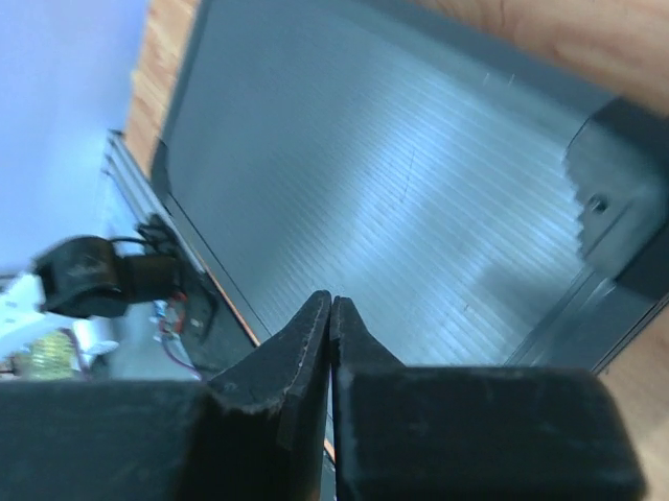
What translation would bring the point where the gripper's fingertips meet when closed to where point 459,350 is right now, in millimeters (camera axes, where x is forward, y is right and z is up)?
(34, 53, -24)

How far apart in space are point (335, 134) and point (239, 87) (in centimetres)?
9.6

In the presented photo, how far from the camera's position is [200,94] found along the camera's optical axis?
1.061 ft

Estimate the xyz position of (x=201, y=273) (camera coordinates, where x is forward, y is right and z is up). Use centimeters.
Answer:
(54.7, -16.0, -2.8)

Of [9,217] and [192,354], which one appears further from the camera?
[9,217]

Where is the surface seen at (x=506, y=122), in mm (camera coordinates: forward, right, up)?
(163, 64, 47)

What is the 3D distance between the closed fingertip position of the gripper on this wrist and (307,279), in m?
0.101

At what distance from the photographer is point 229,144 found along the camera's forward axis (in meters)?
0.299

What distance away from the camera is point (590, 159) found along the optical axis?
14.3cm

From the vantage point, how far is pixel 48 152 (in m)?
0.702

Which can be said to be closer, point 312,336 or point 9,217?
point 312,336

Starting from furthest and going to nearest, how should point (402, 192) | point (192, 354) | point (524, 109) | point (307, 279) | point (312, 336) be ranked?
point (192, 354), point (307, 279), point (402, 192), point (524, 109), point (312, 336)

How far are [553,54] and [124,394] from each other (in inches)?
10.75

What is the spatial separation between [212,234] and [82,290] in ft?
0.799

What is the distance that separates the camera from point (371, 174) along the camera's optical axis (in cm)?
21.2

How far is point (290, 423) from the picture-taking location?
0.070m

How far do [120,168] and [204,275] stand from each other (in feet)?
1.004

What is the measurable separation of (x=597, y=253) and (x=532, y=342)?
1.57 inches

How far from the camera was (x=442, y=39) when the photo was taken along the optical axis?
18.0 cm

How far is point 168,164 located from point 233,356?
240 mm

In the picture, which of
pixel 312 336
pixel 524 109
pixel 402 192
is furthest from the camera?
pixel 402 192

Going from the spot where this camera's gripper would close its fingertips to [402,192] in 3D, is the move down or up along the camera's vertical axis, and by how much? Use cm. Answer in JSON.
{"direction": "up", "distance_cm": 4.3}

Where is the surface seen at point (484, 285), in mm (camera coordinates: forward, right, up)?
(174, 59, -14)

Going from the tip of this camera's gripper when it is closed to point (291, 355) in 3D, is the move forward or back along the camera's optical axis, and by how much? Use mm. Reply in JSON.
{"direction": "back", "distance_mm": 58}

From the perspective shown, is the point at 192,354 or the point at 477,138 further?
the point at 192,354

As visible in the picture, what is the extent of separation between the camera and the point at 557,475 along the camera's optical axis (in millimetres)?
29

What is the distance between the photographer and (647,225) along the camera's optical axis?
13.3cm
